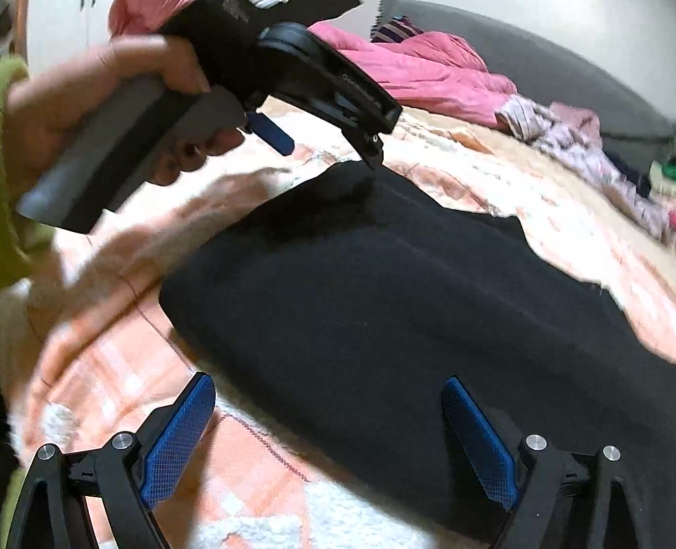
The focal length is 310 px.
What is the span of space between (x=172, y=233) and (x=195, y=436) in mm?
141

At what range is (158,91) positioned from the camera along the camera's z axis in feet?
0.33

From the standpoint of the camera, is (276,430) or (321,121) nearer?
(276,430)

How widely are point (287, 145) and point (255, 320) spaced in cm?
18.5

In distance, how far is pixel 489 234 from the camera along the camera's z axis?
21.3cm

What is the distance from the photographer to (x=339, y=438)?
0.332 feet

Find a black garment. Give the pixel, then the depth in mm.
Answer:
(431, 317), 134 mm

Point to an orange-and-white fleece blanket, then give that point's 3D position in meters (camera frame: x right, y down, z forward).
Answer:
(281, 540), at (-0.021, 0.100, 0.081)

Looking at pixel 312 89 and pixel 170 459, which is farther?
pixel 312 89

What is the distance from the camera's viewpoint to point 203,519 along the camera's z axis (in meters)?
0.08

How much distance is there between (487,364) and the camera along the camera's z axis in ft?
0.41

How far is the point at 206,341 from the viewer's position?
123mm

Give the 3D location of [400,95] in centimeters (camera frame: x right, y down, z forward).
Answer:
(16.5, -46.7, 69.0)

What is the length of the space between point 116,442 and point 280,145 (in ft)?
0.81

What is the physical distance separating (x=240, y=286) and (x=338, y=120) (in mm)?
103

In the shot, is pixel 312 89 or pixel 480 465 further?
pixel 312 89

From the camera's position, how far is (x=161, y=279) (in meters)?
0.16

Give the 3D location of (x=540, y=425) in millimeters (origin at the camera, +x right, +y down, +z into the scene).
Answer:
(95, 68, 106)

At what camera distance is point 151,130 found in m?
0.11
